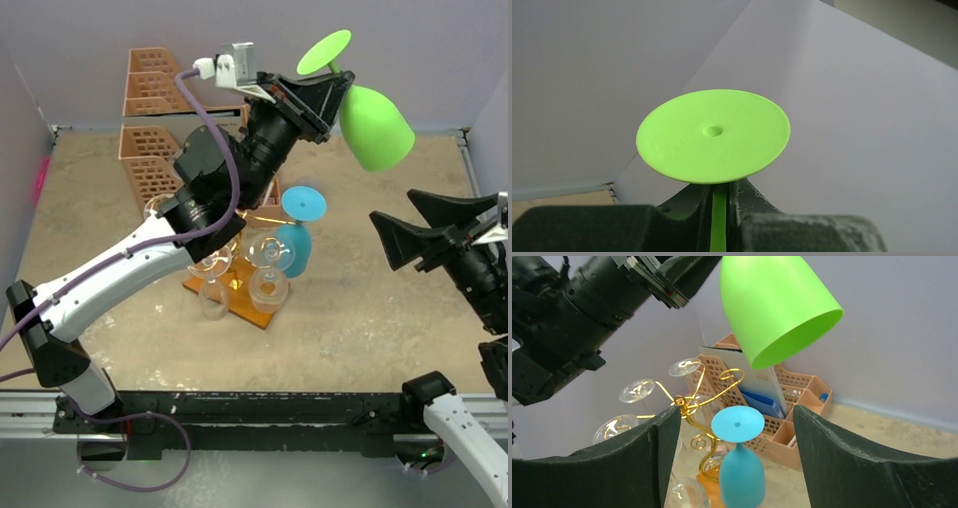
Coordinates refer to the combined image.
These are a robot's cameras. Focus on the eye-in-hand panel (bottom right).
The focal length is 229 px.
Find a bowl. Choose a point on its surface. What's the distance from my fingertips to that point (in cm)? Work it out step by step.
Where the fingertips would meet: pixel (736, 409), depth ≈ 15.0 cm
Bowl: pixel (775, 305), depth ≈ 14.9 cm
Forward = object depth - fingertip depth = 14.9 - 15.0 = -0.1 cm
Right of the fingertips ≈ 2.5 cm
Down from the fingertips ≈ -6.8 cm
Total distance = √(forward² + right² + down²) = √((-0.1)² + 2.5² + (-6.8)²) = 7.2 cm
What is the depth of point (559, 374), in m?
0.24
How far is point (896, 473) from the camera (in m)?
0.05
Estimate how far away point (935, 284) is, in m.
0.49
